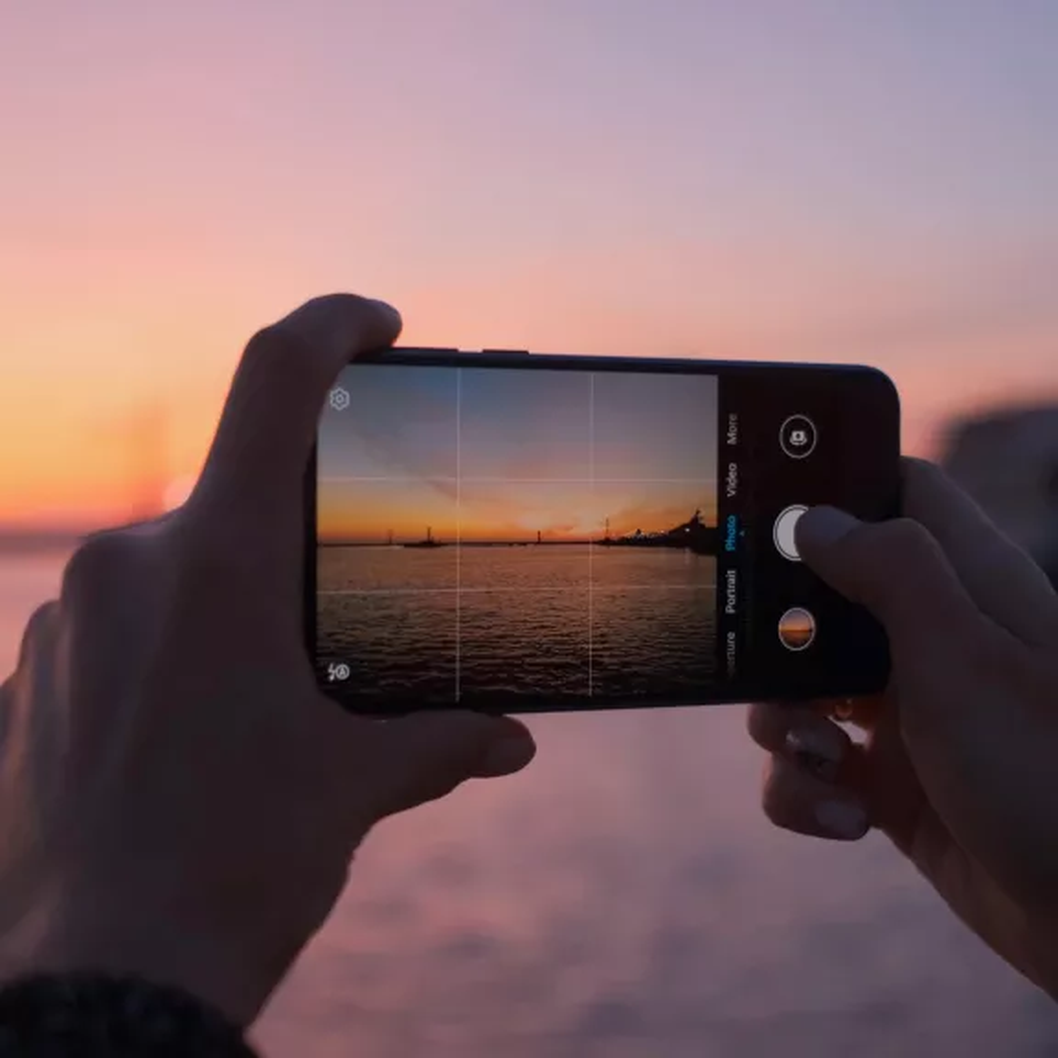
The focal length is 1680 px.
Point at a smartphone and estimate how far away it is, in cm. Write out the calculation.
Position in the image: (586, 531)
Opposite edges: (311, 542), (895, 509)
Apparent size = sqrt((895 - 311)^2 + (542 - 509)^2) = 585 px
Actual size ≈ 14.8 cm
Depth = focal length * actual size / apparent size = 1680 * 14.8 / 585 = 42.5 cm
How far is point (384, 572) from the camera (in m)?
0.403
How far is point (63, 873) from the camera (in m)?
0.326
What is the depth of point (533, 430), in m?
0.421
